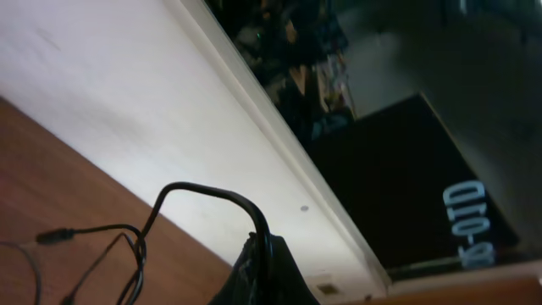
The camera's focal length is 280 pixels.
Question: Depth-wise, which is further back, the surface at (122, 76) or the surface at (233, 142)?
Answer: surface at (233, 142)

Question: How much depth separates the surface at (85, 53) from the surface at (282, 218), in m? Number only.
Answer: 0.248

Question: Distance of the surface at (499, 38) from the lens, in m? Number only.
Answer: 0.465

